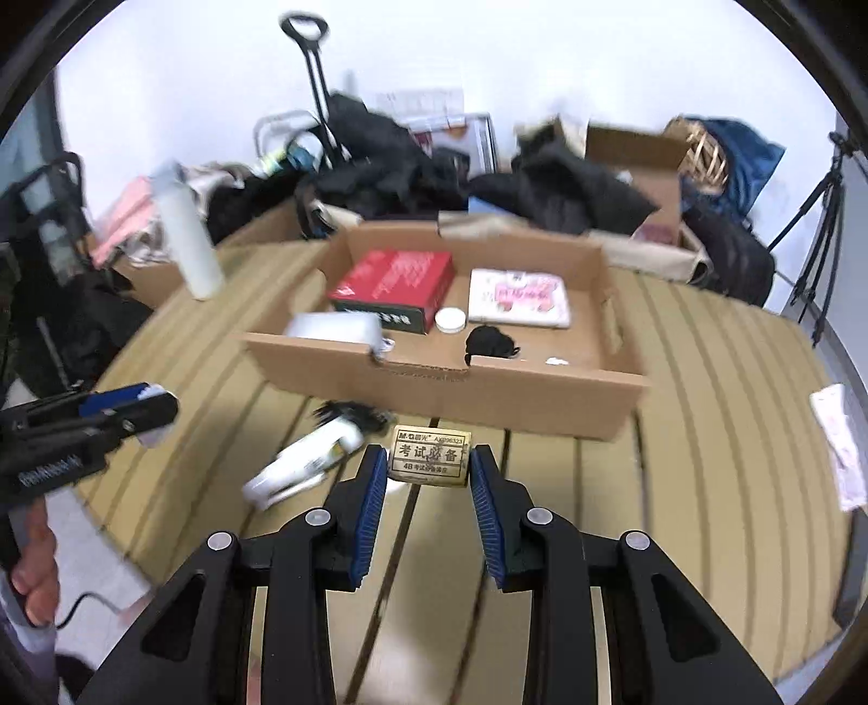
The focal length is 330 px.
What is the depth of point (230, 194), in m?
0.610
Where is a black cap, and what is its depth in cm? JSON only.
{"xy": [363, 417], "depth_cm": 24.5}
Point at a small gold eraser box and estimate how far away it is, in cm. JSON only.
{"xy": [430, 457], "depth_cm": 11.6}
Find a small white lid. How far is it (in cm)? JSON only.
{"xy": [451, 319], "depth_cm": 32.9}
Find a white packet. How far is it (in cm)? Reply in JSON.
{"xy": [334, 327], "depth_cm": 28.9}
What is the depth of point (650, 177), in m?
0.445
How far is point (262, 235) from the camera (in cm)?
65.2
